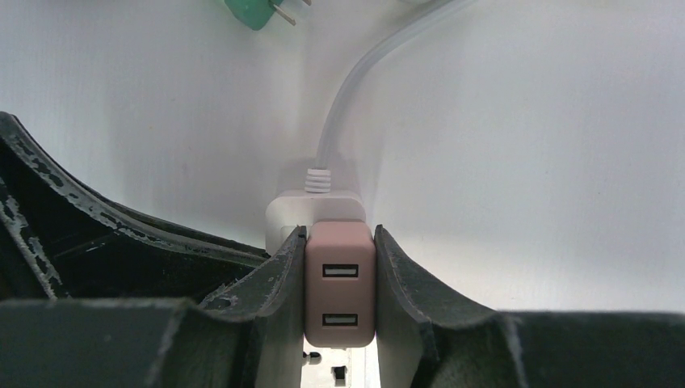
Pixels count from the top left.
Q1. camera distance: the spot at pixel (102, 262) less than the spot at pixel (604, 287)? Reply YES or NO.
A1. YES

Q2. What is the distance between the camera and the spot at pixel (434, 116), in centimeters?
A2. ~19cm

Q3. What depth would a depth sensor at the camera report for the spot at pixel (632, 99), in centimeters?
A3. ~19cm

Q4. I want to know how far the spot at pixel (603, 284) is from the camera. [centimeters]
A4. ~20cm

Q5. What is the true 3D distance from the spot at pixel (434, 116) to the spot at pixel (603, 284), in centimeters?
A5. ~14cm

Q6. What distance is the spot at pixel (391, 137) from the camera at, in centimeters?
A6. ~19cm

Q7. The spot at pixel (604, 287) is how far from the spot at pixel (391, 137), in centimeters?
A7. ~16cm

Q8. Depth reading at the spot at pixel (273, 38), in centimeters?
A8. ~18cm

